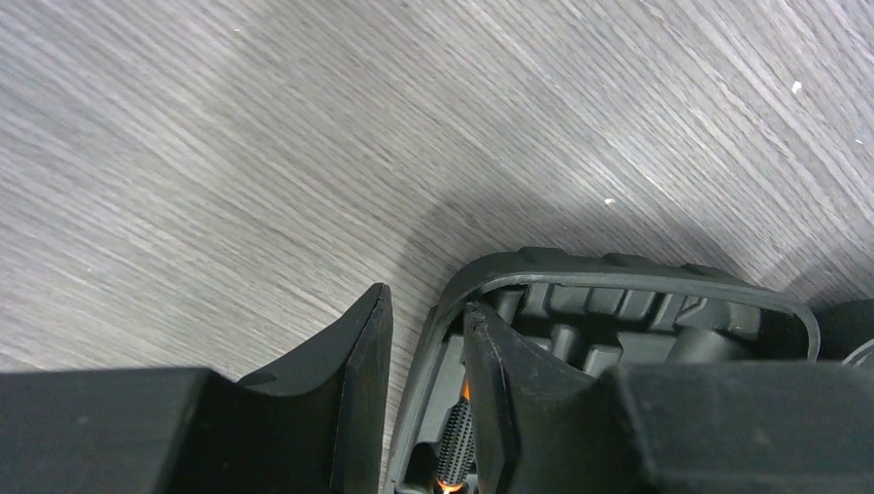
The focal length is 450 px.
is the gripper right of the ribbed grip No.
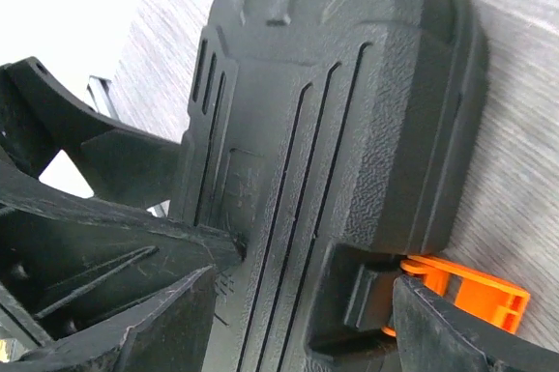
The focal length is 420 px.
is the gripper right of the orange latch No.
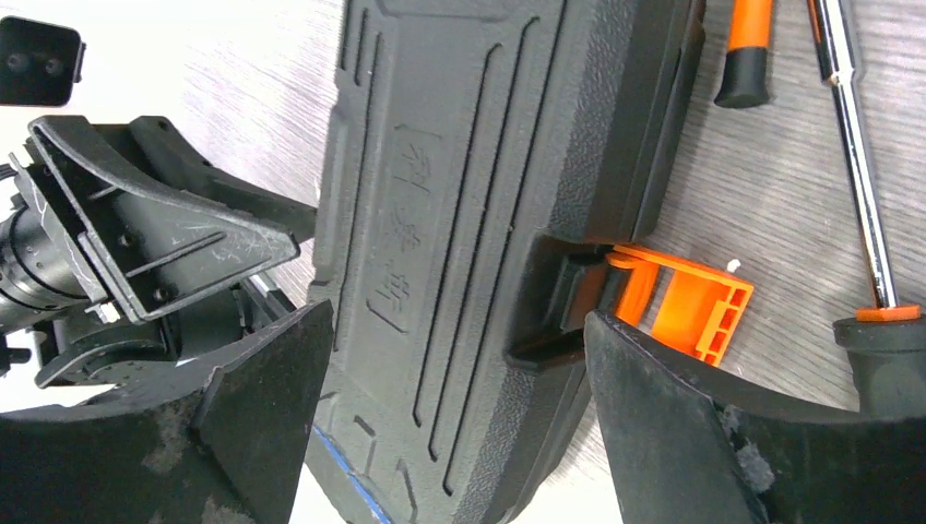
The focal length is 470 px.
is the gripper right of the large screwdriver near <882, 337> No.
